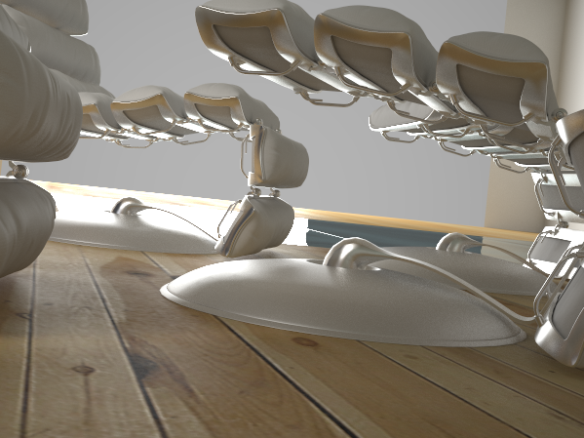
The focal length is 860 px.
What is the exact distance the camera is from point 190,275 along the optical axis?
4.22ft

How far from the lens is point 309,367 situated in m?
0.87

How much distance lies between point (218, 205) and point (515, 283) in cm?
423

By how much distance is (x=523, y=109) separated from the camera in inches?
42.0

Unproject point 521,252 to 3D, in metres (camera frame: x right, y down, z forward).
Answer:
(1.03, 0.15, 3.97)

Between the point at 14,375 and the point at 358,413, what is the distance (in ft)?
0.92

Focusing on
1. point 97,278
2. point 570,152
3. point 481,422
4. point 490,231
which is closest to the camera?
point 481,422

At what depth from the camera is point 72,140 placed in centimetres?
118

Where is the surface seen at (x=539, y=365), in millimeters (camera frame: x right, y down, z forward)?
(289, 170, 1040)

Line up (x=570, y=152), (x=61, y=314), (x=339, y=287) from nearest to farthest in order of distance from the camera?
(x=61, y=314)
(x=570, y=152)
(x=339, y=287)

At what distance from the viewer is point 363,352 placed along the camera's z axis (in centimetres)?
99

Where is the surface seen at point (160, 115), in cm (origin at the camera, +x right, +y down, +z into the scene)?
(-29, -23, 191)

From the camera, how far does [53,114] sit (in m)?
0.97

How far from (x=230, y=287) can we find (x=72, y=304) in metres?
0.22

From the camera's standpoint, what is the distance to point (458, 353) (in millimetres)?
1055

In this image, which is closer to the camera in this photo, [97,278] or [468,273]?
[97,278]

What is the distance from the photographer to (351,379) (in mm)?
834

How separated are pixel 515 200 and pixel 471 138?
6.75m

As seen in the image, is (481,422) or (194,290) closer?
(481,422)

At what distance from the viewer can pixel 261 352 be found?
0.91m

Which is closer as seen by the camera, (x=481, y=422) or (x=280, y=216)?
(x=481, y=422)

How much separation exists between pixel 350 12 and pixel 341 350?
1.34 ft

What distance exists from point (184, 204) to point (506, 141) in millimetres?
4115
